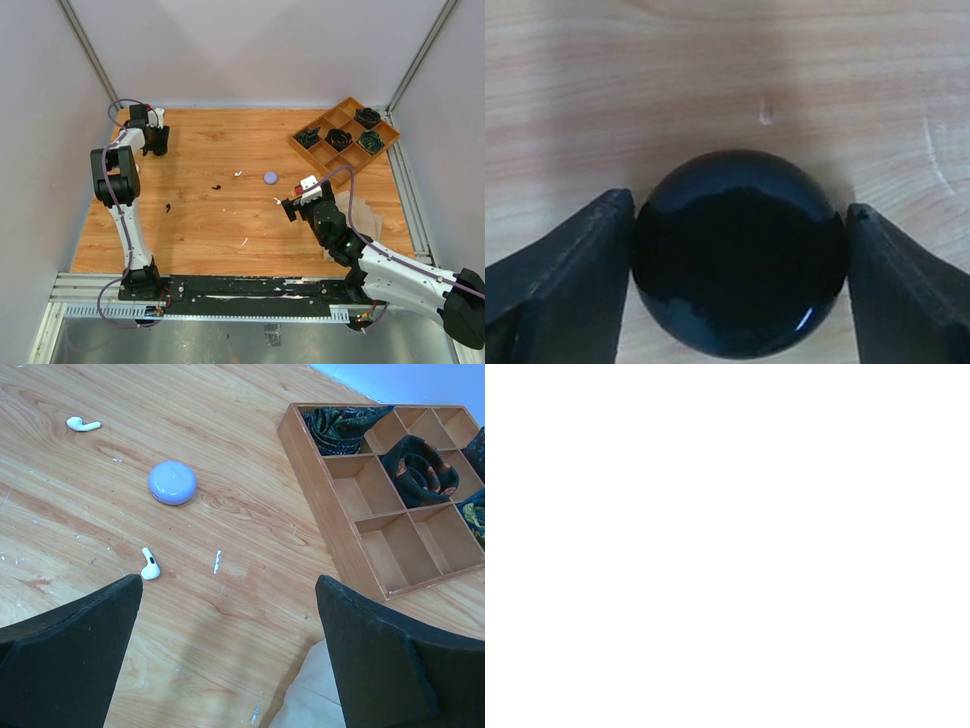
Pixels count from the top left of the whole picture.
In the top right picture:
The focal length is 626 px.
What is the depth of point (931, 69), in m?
0.145
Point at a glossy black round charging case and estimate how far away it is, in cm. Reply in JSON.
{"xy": [737, 251], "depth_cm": 13.3}
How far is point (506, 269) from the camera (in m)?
0.096
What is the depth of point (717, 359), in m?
0.165
